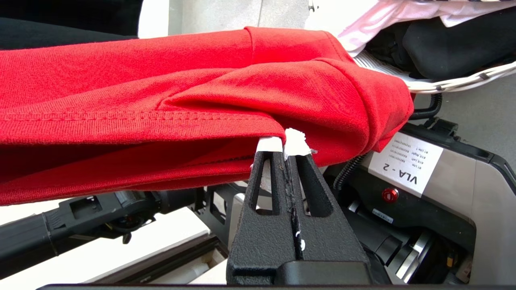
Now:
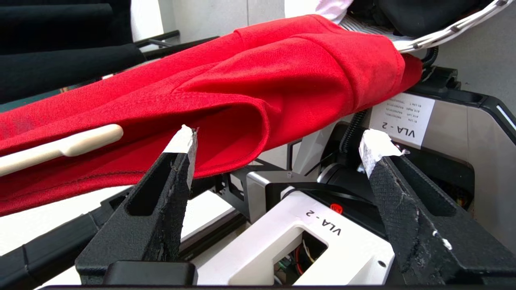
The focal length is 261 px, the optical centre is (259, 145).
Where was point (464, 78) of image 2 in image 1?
[462, 135]
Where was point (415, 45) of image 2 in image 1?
[438, 87]
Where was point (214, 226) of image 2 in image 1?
[179, 249]
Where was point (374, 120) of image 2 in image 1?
[375, 160]
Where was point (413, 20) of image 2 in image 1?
[436, 63]
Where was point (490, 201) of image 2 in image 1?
[490, 264]
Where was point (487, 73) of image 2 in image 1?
[485, 133]
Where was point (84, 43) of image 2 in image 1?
[85, 25]
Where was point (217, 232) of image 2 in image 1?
[182, 256]
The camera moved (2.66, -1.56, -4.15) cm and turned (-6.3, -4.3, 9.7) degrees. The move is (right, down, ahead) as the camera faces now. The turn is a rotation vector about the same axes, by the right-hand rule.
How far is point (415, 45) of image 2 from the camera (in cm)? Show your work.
In image 1: (438, 87)
Lens distortion: small
Without the rotation = (438, 87) rotated by (6.3, 4.3, -9.7) degrees = (460, 17)
Parallax in x = 460 - 415 = 45 px
Pixels from centre = 460 - 259 = 201 px
Depth = (focal length * move right - pixels from centre * move ahead) / parallax = (261 * 2.66 - 201 * (-4.15)) / 45 = (694.26 - (-834.15)) / 45 = 1528.41 / 45 = 34.0 cm
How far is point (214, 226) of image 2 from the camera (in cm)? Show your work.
In image 1: (179, 249)
Lens distortion: small
Without the rotation = (179, 249) rotated by (6.3, 4.3, -9.7) degrees = (218, 225)
Parallax in x = 218 - 214 = 4 px, too small to triangulate
Depth by eye ~ 131.5 cm
